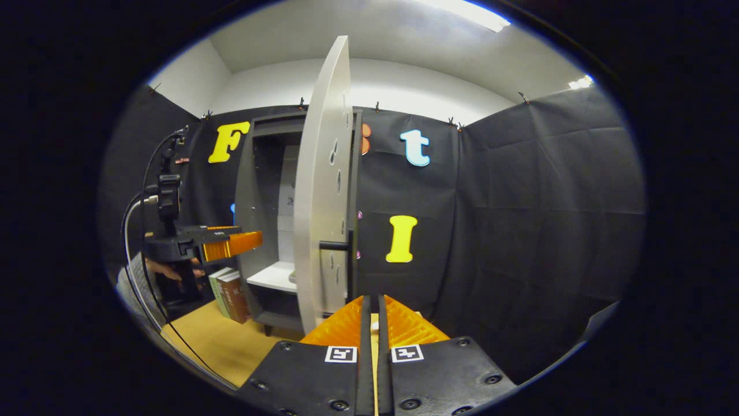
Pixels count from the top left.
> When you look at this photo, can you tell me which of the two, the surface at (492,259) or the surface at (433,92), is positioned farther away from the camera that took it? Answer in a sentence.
The surface at (433,92), it's more distant.
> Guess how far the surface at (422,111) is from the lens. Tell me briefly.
Around 1.084 meters.
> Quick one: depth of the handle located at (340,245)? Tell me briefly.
Estimated at 0.149 meters.
